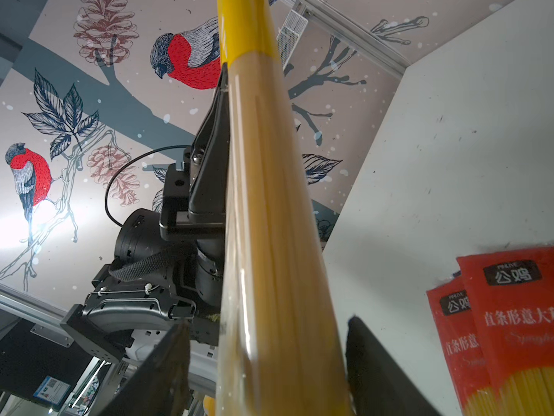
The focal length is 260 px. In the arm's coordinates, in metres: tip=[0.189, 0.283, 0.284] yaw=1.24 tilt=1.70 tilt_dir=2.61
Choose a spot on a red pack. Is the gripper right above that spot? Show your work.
Red pack: at (538, 325)
Going straight down, the gripper lands: below the image
Error right in the image: about 0.044 m
Error up in the image: about 0.102 m
Image right, in the arm's axes = (cos(yaw), sin(yaw)) = (cos(1.24), sin(1.24)) = (0.325, 0.946)
Image up, in the arm's axes = (-sin(yaw), cos(yaw)) = (-0.946, 0.325)
Move = error right * image right + error up * image up = 0.044 * (0.325, 0.946) + 0.102 * (-0.946, 0.325) = (-0.082, 0.075) m
Goal = tip + move = (0.189, 0.283) + (-0.082, 0.075) = (0.107, 0.358) m
Length of the move = sqrt((-0.082)^2 + 0.075^2) = 0.111 m
Lined up (within 0.02 m)? 0.111 >= 0.02, so no
